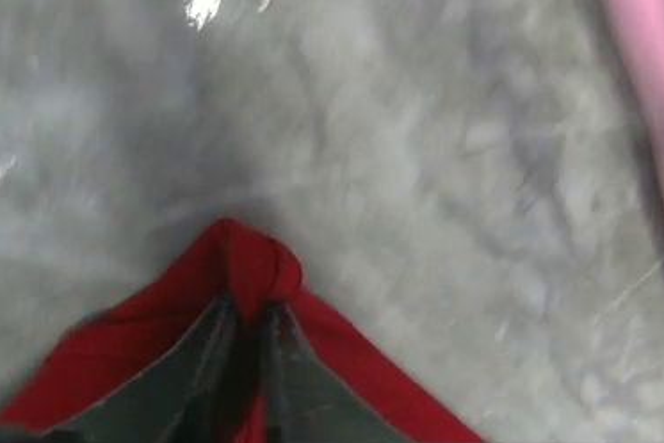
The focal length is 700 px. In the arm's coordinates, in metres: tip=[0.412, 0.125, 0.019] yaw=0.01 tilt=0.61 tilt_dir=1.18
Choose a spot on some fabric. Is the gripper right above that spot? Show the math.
Fabric: at (235, 260)
Where the gripper would land: (245, 301)
Offset right in the picture ≈ -0.003 m
Offset up in the picture ≈ 0.012 m
Picture right, in the arm's axes = (cos(yaw), sin(yaw)) = (cos(0.01), sin(0.01)) = (1.000, 0.010)
Picture up, in the arm's axes = (-sin(yaw), cos(yaw)) = (-0.010, 1.000)
Move = offset right × picture right + offset up × picture up = -0.003 × (1.000, 0.010) + 0.012 × (-0.010, 1.000) = (-0.003, 0.012) m
New position = tip + move = (0.412, 0.125) + (-0.003, 0.012) = (0.409, 0.137) m
Length of the move = √((-0.003)² + 0.012²) = 0.012 m
Lined up (within 0.02 m)? 0.012 < 0.02, so yes
